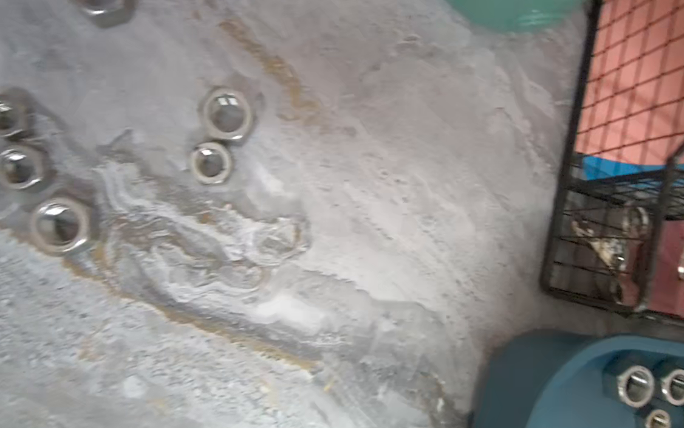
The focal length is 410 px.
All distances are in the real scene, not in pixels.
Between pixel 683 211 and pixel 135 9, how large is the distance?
31.9cm

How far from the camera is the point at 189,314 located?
0.665ft

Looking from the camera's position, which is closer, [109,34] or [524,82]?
[109,34]

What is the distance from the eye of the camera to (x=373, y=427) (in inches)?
8.38

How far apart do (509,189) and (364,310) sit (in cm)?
10.4

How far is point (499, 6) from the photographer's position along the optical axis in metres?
0.208

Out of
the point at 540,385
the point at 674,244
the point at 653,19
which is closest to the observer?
the point at 540,385

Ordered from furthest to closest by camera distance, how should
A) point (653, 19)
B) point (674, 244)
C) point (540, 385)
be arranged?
1. point (674, 244)
2. point (653, 19)
3. point (540, 385)

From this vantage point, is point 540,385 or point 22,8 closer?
point 540,385

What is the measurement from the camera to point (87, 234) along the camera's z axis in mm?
195

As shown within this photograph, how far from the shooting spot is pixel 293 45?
8.42 inches

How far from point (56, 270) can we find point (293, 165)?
118 millimetres

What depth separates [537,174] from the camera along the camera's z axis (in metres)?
0.230

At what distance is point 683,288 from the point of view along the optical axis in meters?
0.212

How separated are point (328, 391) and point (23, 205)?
165 millimetres

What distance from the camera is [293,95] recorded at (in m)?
0.213

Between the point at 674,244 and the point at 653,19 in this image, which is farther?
the point at 674,244

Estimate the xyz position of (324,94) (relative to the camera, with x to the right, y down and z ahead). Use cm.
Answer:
(-0.8, -5.7, 21.5)

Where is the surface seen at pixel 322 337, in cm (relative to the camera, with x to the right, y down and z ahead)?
(-1.0, 6.0, 21.1)

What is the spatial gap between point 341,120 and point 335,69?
2.5 centimetres

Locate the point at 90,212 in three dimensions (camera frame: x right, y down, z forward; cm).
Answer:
(-11.6, 0.0, 19.8)

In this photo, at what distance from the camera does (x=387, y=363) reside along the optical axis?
215 millimetres

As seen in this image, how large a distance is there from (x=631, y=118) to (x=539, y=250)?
0.256ft
